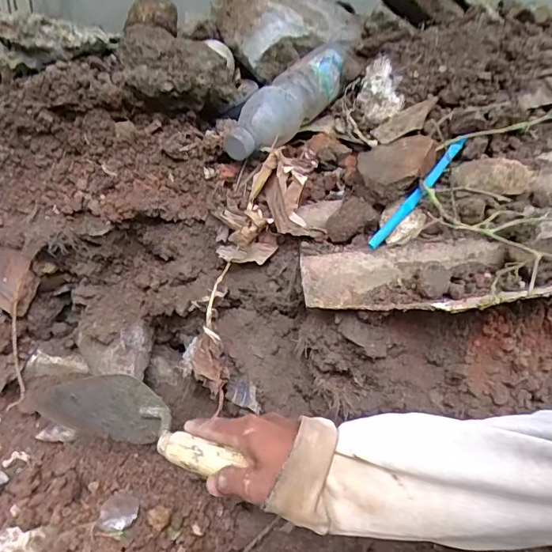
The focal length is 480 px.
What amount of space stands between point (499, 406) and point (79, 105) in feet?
1.779

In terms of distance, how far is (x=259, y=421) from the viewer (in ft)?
1.333

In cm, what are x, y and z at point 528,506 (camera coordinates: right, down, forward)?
(16.1, 14.7, 30.7)

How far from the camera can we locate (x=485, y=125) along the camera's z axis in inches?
19.35

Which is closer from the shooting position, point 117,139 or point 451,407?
point 451,407

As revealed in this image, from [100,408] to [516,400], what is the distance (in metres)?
0.415

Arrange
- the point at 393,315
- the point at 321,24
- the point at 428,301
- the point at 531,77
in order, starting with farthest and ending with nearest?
the point at 321,24 > the point at 531,77 > the point at 393,315 > the point at 428,301

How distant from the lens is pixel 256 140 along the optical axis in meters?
0.518

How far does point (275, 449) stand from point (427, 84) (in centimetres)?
41.6

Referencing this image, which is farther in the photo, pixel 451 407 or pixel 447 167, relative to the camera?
pixel 447 167

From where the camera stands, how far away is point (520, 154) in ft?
1.618

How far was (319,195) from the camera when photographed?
0.519 meters

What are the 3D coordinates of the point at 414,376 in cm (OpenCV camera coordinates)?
(13.2, 9.7, 46.1)

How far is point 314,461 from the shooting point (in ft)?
1.196

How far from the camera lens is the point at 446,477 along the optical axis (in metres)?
0.327

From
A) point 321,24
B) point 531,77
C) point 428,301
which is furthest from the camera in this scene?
point 321,24

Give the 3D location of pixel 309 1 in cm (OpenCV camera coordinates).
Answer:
(4.2, -34.2, 59.8)

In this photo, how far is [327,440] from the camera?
0.373 meters

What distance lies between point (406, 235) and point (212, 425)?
0.811ft

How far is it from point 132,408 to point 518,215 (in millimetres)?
432

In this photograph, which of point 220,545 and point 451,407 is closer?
point 451,407

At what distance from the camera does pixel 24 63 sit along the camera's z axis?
1.833 feet

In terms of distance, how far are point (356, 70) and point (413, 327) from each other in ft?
1.040
